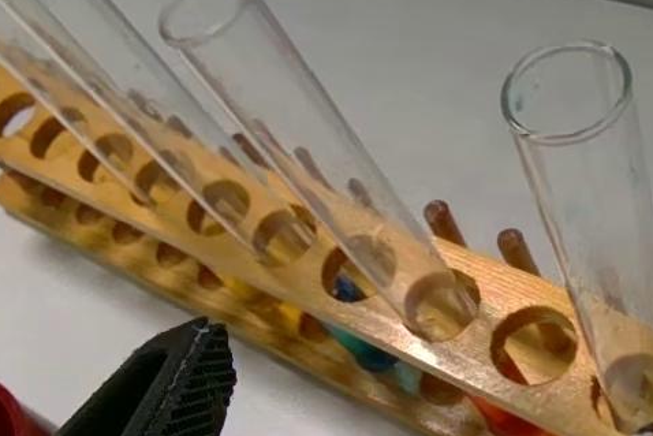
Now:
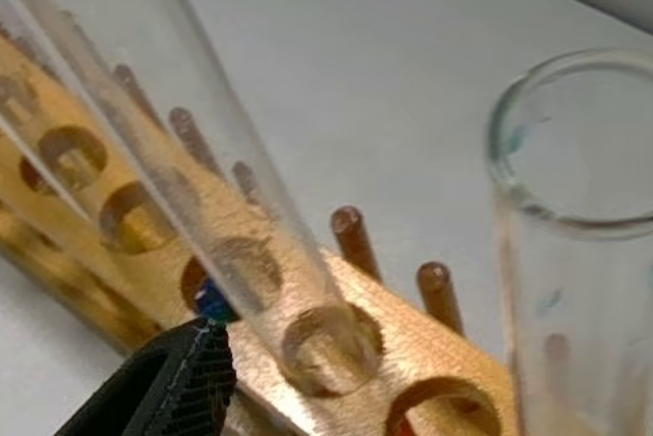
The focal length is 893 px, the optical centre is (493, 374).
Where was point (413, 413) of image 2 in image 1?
[509, 346]
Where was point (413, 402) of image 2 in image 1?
[508, 332]
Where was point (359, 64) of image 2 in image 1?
[425, 92]
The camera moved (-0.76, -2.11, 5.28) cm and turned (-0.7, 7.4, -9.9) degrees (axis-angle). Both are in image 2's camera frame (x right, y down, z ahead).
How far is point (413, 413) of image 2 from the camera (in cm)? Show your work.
Match in image 1: (509, 346)
Lens distortion: small
Corrected for the turn = (509, 346) rotated by (0.7, -7.4, 9.9) degrees = (399, 328)
Disparity in y = 328 - 413 = -85 px
Pixels from centre = 328 - 374 = -46 px
Depth = (focal length * move down - pixels from centre * move ahead) / disparity = (893 * (-2.11) - (-46) * 5.28) / (-85) = (-1884.23 - (-242.88)) / (-85) = -1641.35 / (-85) = 19.3 cm
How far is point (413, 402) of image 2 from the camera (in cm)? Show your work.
Match in image 1: (508, 332)
Lens distortion: small
Corrected for the turn = (508, 332) rotated by (0.7, -7.4, 9.9) degrees = (401, 314)
Disparity in y = 314 - 402 = -88 px
Pixels from centre = 314 - 374 = -60 px
Depth = (focal length * move down - pixels from centre * move ahead) / disparity = (893 * (-2.11) - (-60) * 5.28) / (-88) = (-1884.23 - (-316.8)) / (-88) = -1567.43 / (-88) = 17.8 cm
